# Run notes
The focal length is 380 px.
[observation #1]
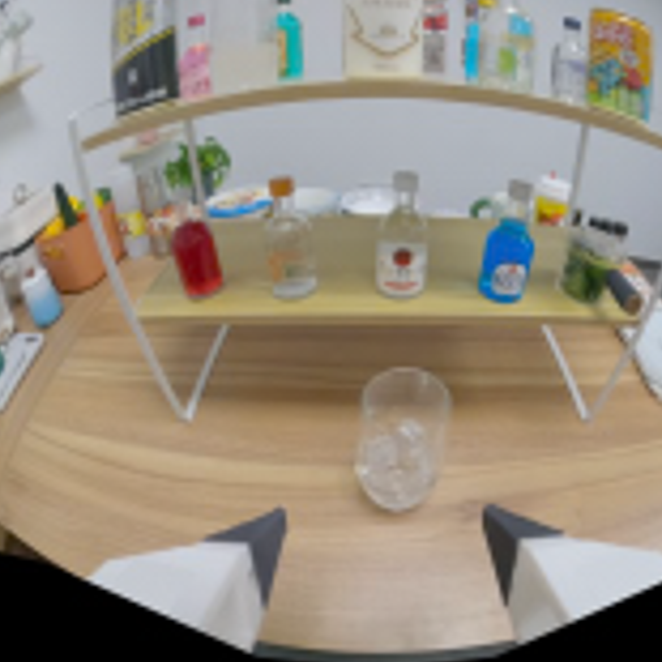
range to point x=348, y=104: 170 centimeters
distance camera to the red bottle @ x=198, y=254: 29 centimeters
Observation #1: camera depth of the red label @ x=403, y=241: 26 centimeters
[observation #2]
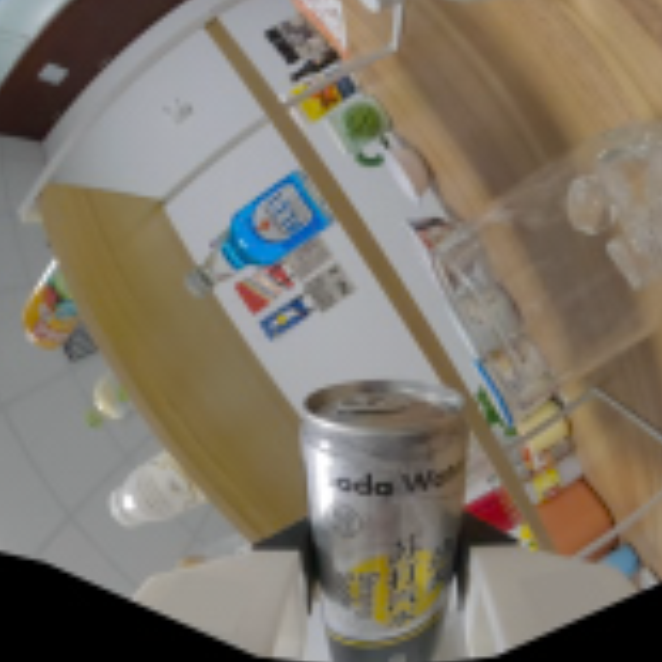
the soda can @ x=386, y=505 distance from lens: 9 centimeters
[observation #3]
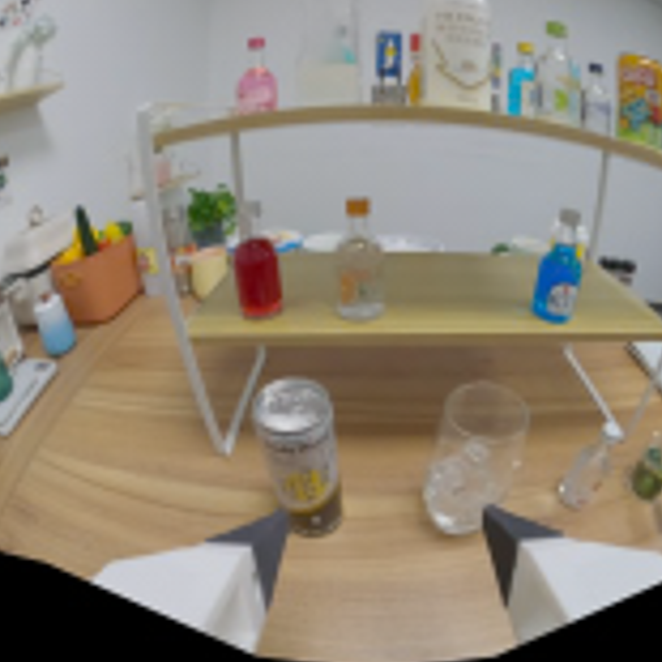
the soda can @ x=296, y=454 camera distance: 24 centimeters
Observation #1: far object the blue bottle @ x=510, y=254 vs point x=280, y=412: point x=280, y=412
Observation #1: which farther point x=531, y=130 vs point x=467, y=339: point x=531, y=130
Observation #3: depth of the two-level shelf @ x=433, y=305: 32 centimeters
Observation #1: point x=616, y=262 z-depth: 24 centimeters
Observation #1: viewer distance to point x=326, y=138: 184 centimeters
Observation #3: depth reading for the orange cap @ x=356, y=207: 27 centimeters
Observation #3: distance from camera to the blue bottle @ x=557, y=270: 26 centimeters
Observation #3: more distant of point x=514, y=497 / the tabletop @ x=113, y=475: the tabletop @ x=113, y=475
